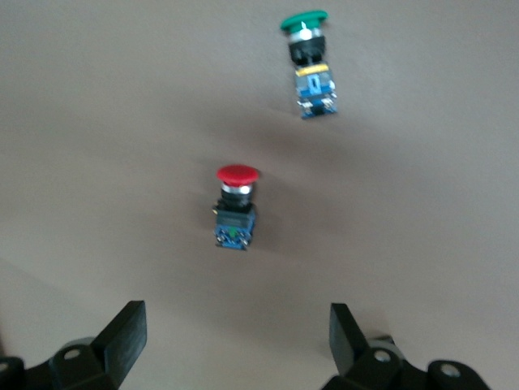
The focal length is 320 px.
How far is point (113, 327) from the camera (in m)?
0.124
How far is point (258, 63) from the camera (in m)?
0.280
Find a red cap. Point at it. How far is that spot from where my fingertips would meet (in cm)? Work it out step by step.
Where the fingertips would meet: at (240, 310), depth ~ 16.4 cm
Red cap: at (233, 175), depth ~ 28.9 cm
Ahead = object depth - fingertip depth = 28.9 - 16.4 = 12.5 cm
Right of the fingertips ~ -1.5 cm
Down from the fingertips ~ -7.9 cm
Distance = sqrt(ahead**2 + right**2 + down**2) = sqrt(12.5**2 + (-1.5)**2 + (-7.9)**2) = 14.9 cm
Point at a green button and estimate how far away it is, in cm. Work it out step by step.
Location: (310, 19)
Opposite edges: (281, 26), (326, 16)
Size in pixels = sqrt((326 - 281)**2 + (26 - 16)**2) = 46 px
Actual size ~ 3.6 cm
Distance from the camera = focal length * actual size / size in pixels = 320 * 3.6 / 46 = 25.0 cm
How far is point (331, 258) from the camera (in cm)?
33.3
